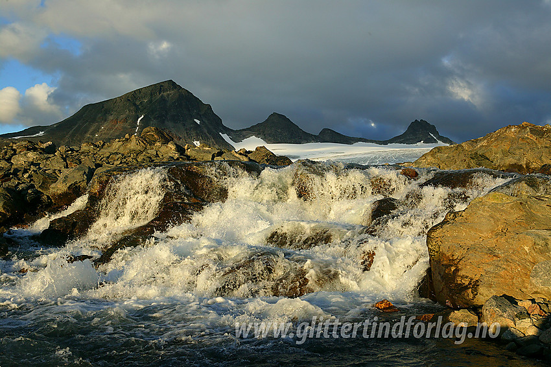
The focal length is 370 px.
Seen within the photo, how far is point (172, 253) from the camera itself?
11.4 m

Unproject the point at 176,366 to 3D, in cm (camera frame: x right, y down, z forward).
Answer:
(-134, 249, 505)

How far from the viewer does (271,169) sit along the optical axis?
20.0 meters

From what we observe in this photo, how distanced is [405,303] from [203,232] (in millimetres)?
9277

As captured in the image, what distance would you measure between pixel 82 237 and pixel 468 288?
16.9 meters

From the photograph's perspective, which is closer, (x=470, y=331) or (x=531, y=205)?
(x=470, y=331)

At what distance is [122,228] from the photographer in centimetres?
1733

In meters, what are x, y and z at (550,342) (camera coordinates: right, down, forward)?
(3.61, 2.09, 4.89)

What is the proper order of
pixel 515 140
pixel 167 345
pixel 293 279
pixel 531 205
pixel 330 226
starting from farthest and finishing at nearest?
pixel 515 140
pixel 330 226
pixel 293 279
pixel 531 205
pixel 167 345

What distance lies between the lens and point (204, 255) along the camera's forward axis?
10.9 meters

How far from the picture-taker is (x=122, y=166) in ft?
69.4

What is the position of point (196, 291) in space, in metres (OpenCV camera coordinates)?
(-1.97, 2.68, 9.22)

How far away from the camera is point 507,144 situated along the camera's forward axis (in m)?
24.7

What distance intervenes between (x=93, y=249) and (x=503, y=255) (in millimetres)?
14015

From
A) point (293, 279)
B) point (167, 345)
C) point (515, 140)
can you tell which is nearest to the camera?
point (167, 345)

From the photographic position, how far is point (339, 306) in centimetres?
768

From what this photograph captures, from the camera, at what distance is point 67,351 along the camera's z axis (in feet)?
18.7

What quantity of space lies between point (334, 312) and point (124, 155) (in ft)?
99.0

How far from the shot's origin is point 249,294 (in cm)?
884

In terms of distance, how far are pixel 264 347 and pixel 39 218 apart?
2010cm

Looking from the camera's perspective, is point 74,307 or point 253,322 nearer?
point 253,322

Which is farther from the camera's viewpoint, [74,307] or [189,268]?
[189,268]

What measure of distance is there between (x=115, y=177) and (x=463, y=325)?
17901mm
